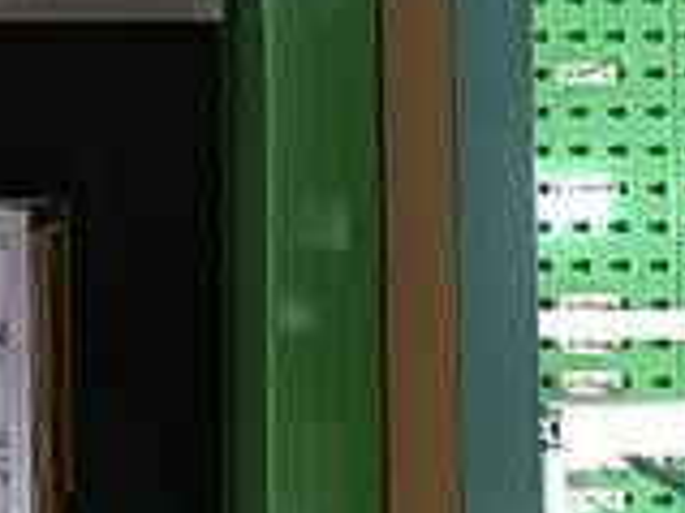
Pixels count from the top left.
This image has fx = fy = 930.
**How far does the camera sit from the point at 562,15?**
Close to 128 cm.

**What is the range offset of the point at 62,157 behind the point at 381,183?**
It's 72 cm farther away.

**How far off is the point at 514,153 from the point at 62,157?**
Approximately 95 cm.

